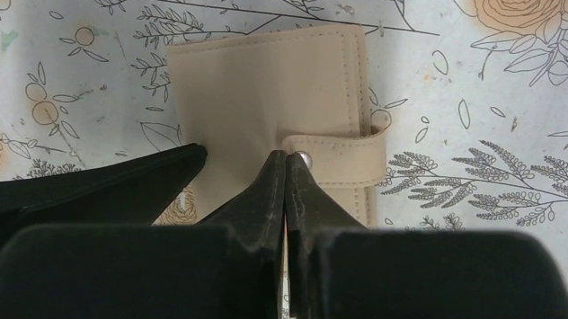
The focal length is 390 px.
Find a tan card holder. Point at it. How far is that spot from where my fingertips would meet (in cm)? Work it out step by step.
Where the fingertips would meet: pixel (286, 161), depth ≈ 14.9 cm
Tan card holder: pixel (270, 89), depth ≈ 15.9 cm
Ahead = object depth − fingertip depth = 15.9 − 14.9 = 1.0 cm
Right of the fingertips ≈ -0.7 cm
Down from the fingertips ≈ -2.8 cm
Distance = √(ahead² + right² + down²) = √(1.0² + (-0.7)² + (-2.8)²) = 3.1 cm
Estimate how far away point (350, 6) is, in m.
0.155
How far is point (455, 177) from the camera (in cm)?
17.0
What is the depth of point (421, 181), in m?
0.172
